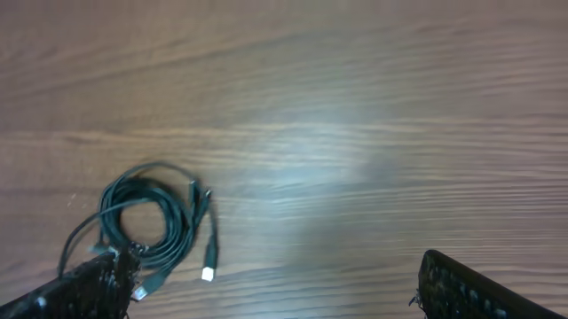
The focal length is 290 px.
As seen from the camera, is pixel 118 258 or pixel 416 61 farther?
pixel 416 61

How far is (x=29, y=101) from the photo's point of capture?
1.282 ft

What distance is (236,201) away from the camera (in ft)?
1.128

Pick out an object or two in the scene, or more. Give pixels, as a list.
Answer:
- cables (146, 221)

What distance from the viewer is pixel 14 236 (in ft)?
1.196

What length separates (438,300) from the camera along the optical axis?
0.280ft

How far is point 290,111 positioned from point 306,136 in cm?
3.7

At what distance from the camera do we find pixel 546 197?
1.025 feet

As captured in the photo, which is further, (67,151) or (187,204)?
(67,151)

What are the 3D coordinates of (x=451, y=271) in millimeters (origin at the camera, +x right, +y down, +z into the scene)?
(47, 32, 80)

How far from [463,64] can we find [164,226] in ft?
1.343

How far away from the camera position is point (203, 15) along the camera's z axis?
1.263 ft

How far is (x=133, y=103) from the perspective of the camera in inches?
14.79

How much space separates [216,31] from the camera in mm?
380

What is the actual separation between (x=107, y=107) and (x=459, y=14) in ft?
1.521

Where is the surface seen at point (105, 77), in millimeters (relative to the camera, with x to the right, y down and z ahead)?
(-238, -109, 386)

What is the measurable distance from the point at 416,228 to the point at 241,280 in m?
0.207

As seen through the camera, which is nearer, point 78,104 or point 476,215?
point 476,215
